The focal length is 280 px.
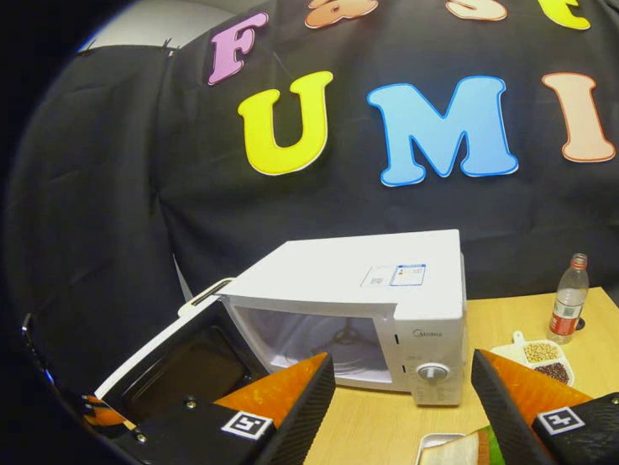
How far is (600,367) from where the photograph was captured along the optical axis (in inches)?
7.50

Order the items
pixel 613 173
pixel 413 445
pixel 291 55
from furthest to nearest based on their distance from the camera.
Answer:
pixel 291 55, pixel 613 173, pixel 413 445

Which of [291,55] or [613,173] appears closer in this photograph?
[613,173]

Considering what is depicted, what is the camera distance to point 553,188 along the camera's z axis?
437mm

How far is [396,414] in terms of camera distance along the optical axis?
0.338m

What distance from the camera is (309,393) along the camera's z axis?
0.333 ft

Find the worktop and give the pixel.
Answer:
[364,456]

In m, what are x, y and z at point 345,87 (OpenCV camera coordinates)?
(0.060, -0.427, 0.604)

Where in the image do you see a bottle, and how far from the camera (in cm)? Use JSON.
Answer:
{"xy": [567, 298], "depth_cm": 29.1}

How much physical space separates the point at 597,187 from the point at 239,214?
102.3cm

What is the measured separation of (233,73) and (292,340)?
885 millimetres

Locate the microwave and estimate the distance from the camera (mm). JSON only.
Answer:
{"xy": [364, 304], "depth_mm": 323}

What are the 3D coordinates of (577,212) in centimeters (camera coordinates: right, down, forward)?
(63.7, -7.0, 41.0)

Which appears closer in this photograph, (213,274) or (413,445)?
(413,445)

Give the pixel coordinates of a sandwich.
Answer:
(460, 462)

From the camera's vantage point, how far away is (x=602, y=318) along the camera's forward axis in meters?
0.287

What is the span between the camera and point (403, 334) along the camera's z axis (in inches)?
11.12

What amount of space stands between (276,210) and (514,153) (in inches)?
25.65

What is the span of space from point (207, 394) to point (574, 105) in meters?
1.082

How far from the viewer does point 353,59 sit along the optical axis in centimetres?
56.9

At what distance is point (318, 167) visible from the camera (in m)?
0.690
